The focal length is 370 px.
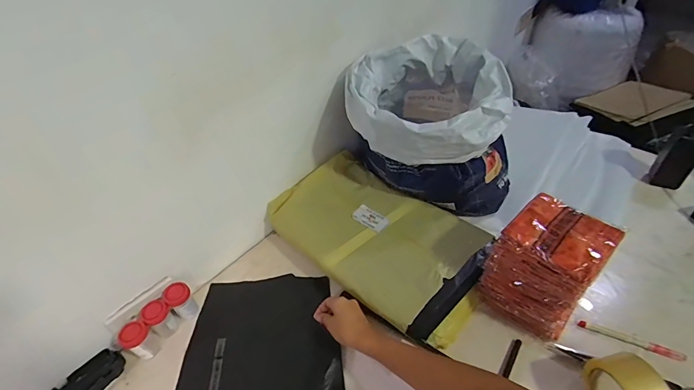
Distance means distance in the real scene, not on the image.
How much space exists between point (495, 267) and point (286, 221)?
0.415 metres

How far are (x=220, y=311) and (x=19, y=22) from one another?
56.7 cm

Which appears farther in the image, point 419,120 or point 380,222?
point 419,120

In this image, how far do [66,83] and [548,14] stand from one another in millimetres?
1459

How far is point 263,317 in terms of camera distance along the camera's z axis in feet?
2.256

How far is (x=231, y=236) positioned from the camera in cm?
77.1

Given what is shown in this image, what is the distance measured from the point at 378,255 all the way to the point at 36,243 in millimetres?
577

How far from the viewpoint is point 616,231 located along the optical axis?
1.725ft

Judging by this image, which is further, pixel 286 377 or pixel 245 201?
pixel 245 201

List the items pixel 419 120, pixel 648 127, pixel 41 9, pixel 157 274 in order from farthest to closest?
pixel 648 127 > pixel 419 120 > pixel 157 274 > pixel 41 9

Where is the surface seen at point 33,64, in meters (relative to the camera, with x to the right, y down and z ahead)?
(-0.490, -0.204, 0.574)

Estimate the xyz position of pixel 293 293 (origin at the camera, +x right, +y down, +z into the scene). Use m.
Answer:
(-0.105, 0.193, 0.716)

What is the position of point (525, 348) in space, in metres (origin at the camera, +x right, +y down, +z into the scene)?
(0.294, 0.253, 0.603)

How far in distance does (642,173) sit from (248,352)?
92.7 centimetres

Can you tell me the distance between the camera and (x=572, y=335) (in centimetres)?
60.9

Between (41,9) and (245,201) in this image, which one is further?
(245,201)

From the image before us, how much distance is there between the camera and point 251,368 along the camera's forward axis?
0.620 meters

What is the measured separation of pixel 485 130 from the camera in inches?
24.96

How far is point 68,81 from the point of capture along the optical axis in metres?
0.598

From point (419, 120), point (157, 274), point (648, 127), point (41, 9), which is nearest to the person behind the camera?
point (41, 9)

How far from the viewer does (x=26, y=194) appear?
596 millimetres

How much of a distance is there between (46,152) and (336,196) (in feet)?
1.681

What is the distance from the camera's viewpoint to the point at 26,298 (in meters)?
0.595
